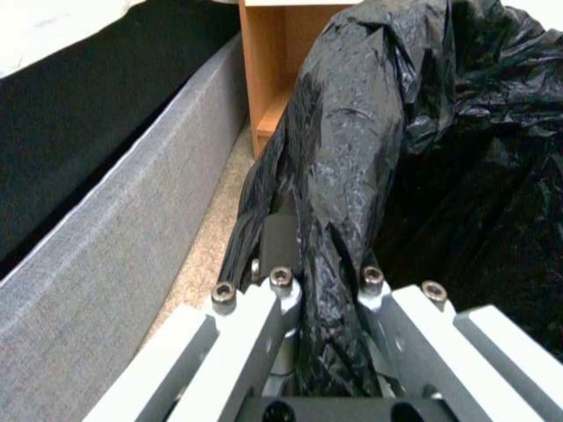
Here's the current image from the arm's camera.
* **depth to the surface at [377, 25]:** 13cm
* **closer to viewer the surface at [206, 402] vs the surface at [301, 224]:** the surface at [206, 402]
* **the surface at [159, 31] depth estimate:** 47cm
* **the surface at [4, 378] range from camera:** 26cm
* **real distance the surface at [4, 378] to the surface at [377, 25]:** 37cm
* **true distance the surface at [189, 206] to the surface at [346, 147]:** 47cm
